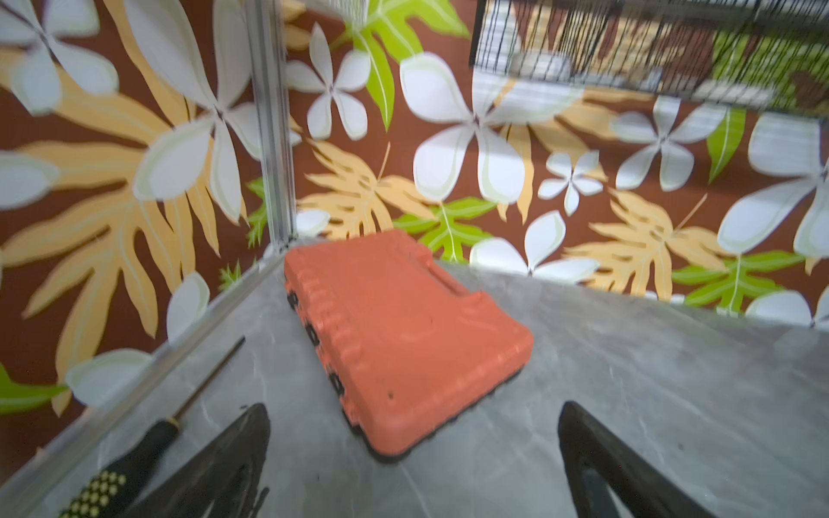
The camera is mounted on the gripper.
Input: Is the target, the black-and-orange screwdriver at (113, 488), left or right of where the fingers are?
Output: left
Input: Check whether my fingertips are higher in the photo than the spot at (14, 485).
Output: yes
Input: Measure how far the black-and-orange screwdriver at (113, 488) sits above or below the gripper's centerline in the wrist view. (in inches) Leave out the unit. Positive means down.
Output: 4.6
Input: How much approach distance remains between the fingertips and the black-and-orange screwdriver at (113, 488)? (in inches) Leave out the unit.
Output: 1.6
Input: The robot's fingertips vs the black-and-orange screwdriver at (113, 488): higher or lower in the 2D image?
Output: higher
